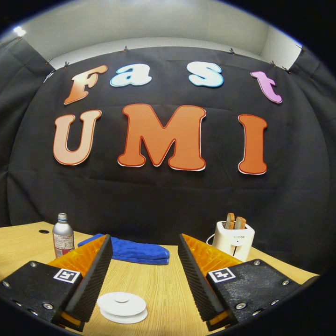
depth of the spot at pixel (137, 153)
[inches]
25.3 inches

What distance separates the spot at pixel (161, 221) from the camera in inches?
25.3 inches

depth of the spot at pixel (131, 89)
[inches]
27.5 inches

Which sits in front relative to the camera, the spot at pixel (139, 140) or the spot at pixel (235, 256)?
The spot at pixel (235, 256)

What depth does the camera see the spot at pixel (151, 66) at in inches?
29.0 inches

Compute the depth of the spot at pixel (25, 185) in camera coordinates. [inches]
23.4 inches

